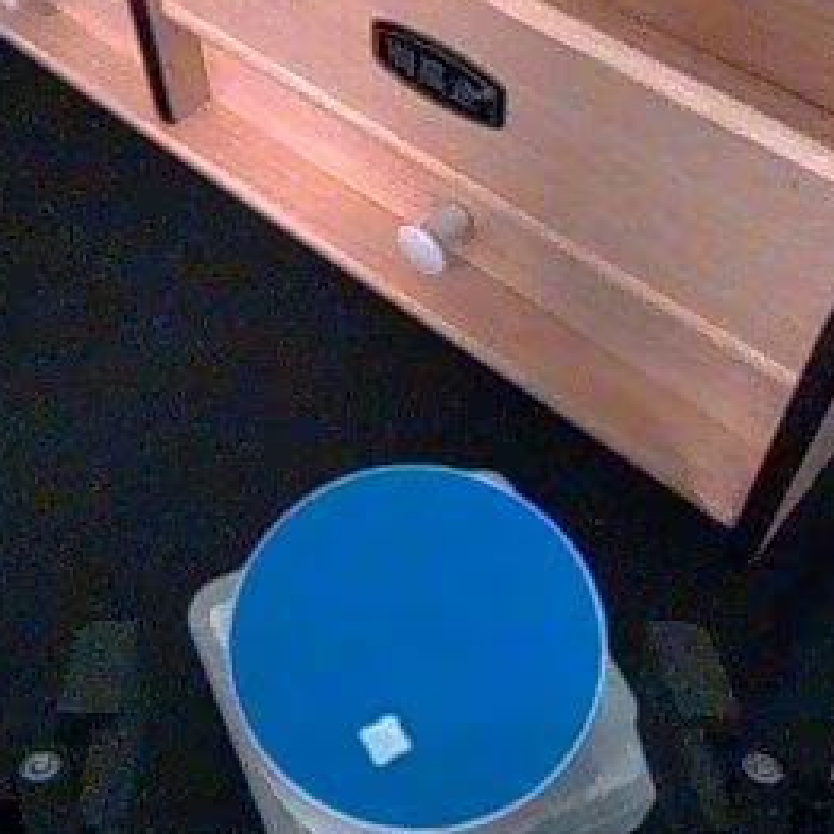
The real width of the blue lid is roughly 2.0in.
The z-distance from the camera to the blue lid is 6.8in.
